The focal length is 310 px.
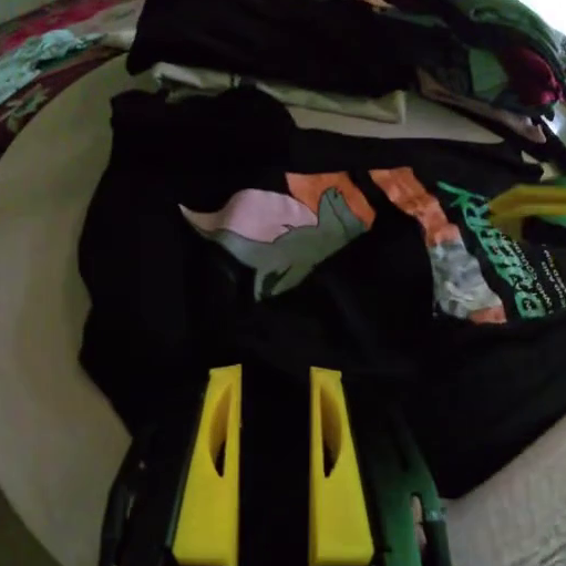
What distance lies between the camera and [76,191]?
262mm

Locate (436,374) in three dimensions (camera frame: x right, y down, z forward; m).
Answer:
(0.118, 0.064, 0.213)

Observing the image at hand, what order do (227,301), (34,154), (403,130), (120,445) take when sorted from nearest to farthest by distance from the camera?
(120,445)
(227,301)
(34,154)
(403,130)

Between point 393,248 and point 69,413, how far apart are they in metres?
0.28

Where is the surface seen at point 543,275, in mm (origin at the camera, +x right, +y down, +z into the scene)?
(310, -32, 306)

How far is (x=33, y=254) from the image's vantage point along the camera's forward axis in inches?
8.84

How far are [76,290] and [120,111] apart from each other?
0.494 ft

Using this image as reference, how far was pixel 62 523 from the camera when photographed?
0.429ft

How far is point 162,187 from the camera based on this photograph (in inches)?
10.07

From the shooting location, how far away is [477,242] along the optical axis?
300mm

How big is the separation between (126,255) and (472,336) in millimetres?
279

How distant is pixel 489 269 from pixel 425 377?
0.16 metres

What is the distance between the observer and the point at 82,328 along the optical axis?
0.20 metres

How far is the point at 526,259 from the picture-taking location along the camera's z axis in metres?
0.31

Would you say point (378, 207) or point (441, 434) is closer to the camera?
point (441, 434)

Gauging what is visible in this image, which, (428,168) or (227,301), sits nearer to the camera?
(227,301)

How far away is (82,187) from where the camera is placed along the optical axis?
0.26 metres

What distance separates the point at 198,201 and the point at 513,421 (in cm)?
32.1

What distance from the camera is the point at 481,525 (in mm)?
166

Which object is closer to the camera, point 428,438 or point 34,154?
point 428,438

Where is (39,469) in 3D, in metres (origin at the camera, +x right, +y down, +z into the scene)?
(-0.169, 0.113, 0.146)

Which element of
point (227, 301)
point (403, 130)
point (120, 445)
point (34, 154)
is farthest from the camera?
point (403, 130)

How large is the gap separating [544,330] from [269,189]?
0.997 ft
